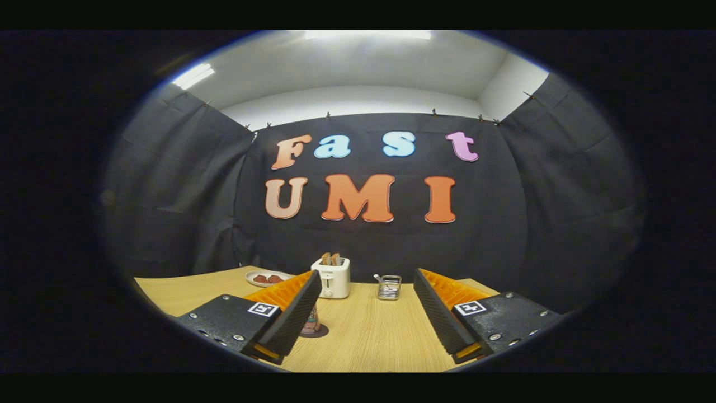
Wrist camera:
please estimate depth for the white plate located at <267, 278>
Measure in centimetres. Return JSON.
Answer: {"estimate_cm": 74.3}
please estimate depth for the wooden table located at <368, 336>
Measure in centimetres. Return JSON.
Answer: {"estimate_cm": 34.3}
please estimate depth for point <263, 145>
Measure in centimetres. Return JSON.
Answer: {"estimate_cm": 111.9}
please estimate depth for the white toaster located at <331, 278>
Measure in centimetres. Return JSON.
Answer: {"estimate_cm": 56.1}
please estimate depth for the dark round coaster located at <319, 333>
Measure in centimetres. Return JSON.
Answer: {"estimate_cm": 33.6}
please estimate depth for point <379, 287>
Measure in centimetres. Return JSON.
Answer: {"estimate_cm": 61.9}
